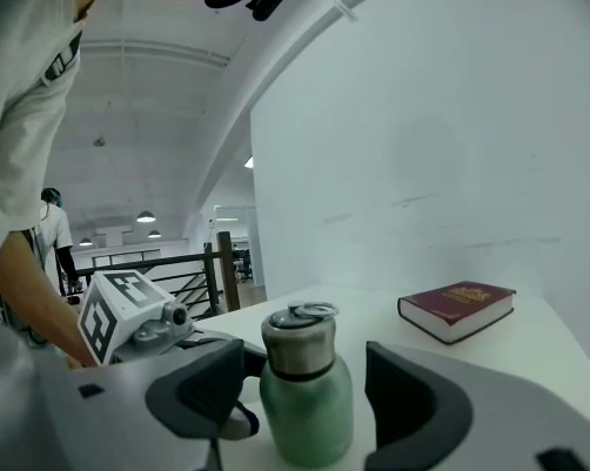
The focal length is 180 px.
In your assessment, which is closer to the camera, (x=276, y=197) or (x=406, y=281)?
(x=406, y=281)

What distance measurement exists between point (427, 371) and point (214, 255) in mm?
2382

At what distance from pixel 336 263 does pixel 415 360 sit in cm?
68.1

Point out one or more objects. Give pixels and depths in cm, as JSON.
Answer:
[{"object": "cup", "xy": [310, 416], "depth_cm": 8.0}, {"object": "steel lid", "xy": [297, 340], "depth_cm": 9.2}]

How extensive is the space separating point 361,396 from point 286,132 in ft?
3.78

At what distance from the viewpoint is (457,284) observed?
0.33 metres

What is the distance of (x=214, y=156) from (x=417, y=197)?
2.25 meters

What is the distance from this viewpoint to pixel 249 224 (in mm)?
5044

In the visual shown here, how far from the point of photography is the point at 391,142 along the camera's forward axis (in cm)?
51.6

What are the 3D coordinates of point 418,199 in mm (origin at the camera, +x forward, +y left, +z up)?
(460, -365, 116)

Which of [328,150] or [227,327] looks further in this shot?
[328,150]

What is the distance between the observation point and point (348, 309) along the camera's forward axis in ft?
1.45

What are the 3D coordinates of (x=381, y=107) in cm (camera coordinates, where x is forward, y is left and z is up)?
(53.0, -29.8, 46.4)

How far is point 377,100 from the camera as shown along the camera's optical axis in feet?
1.76

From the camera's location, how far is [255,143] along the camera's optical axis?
129.6cm

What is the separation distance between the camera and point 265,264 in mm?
1232

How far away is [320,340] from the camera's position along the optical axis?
0.314 feet

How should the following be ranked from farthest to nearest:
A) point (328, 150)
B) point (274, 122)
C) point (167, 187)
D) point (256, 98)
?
1. point (167, 187)
2. point (256, 98)
3. point (274, 122)
4. point (328, 150)
